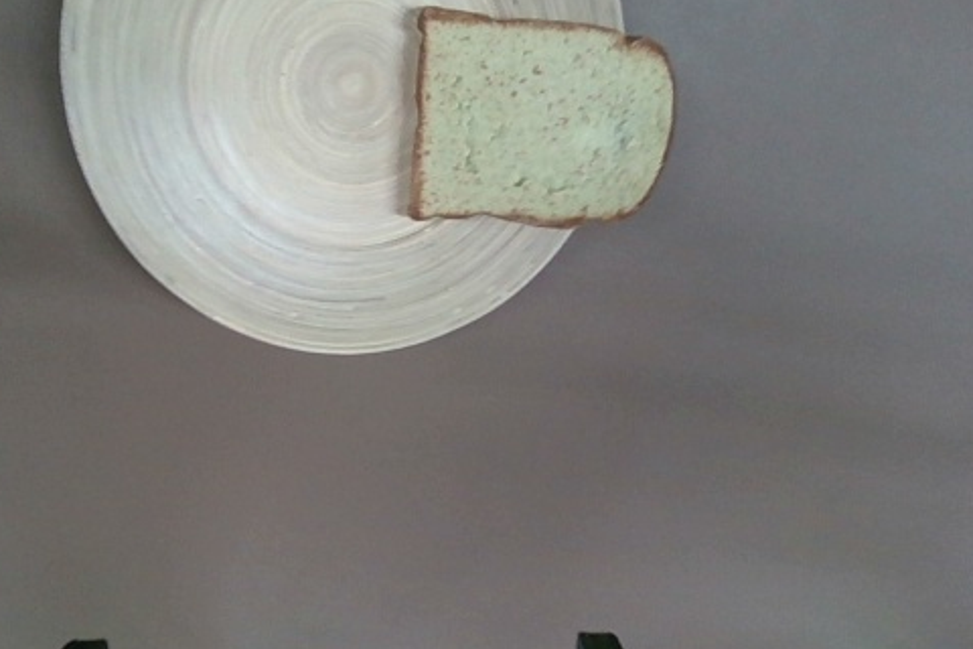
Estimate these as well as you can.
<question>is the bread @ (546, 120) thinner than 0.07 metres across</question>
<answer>No.</answer>
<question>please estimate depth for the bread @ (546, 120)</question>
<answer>0.437 metres.</answer>
